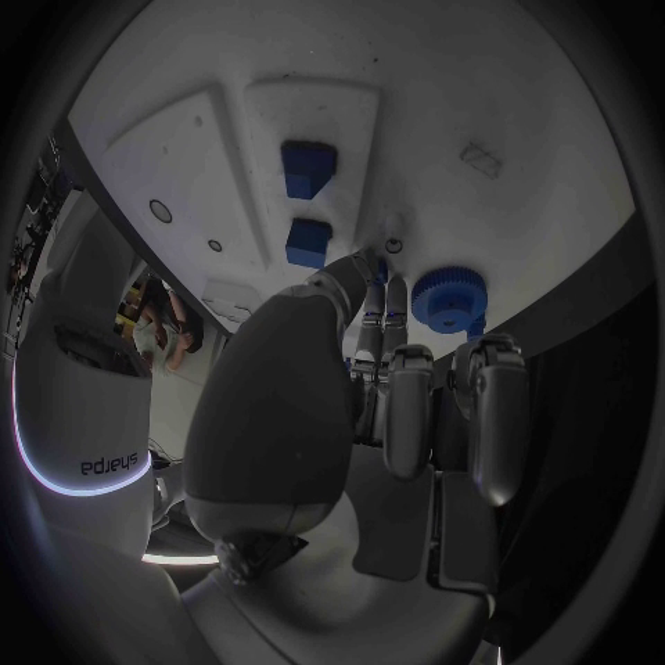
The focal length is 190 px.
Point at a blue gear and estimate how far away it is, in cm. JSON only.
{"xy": [450, 295], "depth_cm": 11.5}
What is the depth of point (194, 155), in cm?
6.4
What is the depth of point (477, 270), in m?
0.10
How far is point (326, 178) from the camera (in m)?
0.07
